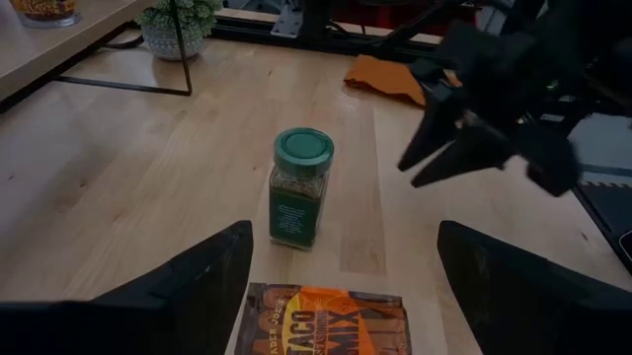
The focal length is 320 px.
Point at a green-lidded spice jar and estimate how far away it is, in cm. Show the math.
Pixel: (303, 146)
Endpoints: (270, 181), (325, 192)
Apparent size = √((325 − 270)² + (192 − 181)²) = 56 px
Physical size ≈ 4.3 cm
Depth = focal length × physical size ÷ apparent size = 320 × 4.3 ÷ 56 = 24.6 cm
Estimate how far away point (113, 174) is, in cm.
33.9
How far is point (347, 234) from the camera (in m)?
0.315
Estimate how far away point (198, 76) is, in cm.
50.8
